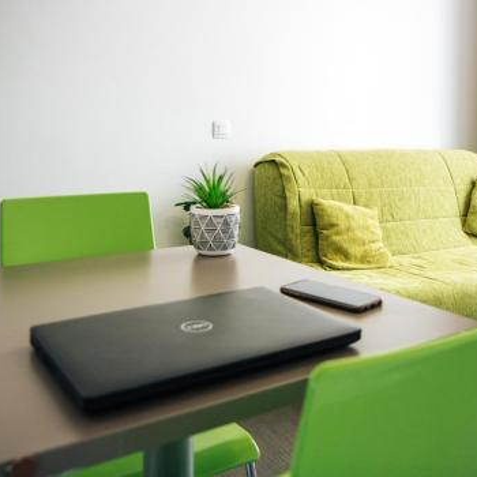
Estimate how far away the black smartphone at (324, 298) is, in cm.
109.4
